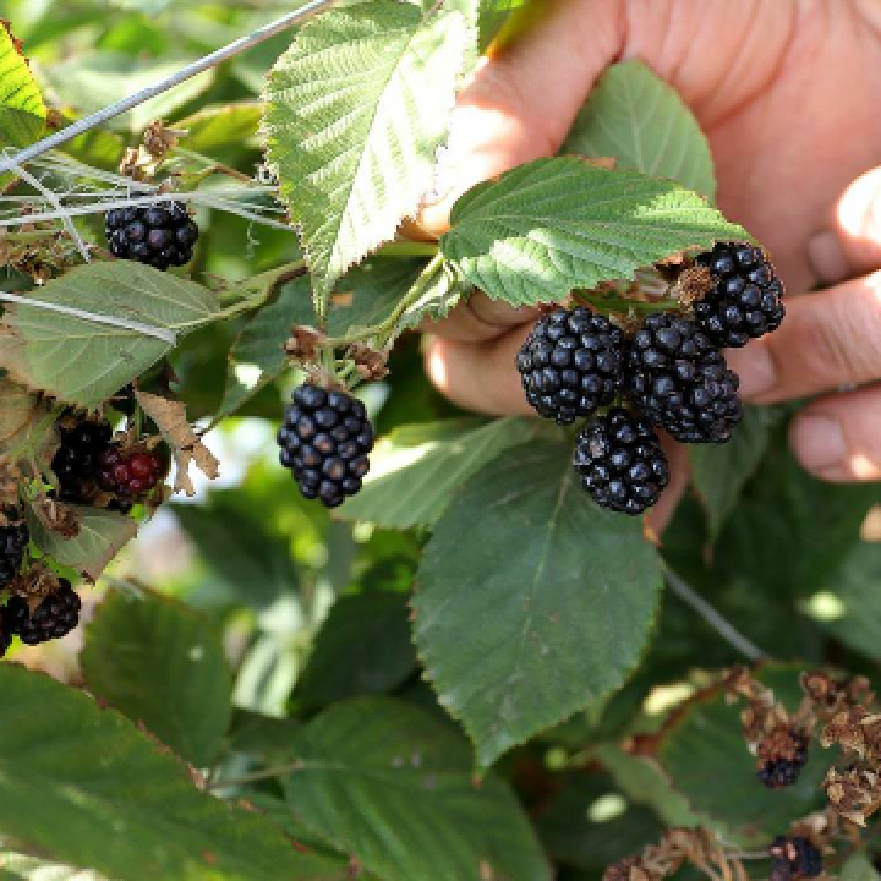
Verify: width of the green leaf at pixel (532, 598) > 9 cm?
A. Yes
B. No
B
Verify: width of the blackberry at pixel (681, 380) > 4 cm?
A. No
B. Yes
A
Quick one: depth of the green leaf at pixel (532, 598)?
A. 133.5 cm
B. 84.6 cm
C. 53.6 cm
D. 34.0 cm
D
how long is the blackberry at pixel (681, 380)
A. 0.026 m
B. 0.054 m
A
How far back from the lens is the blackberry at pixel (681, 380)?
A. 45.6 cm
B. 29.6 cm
B
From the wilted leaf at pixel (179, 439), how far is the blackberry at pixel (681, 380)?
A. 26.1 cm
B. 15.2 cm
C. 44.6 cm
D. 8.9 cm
D
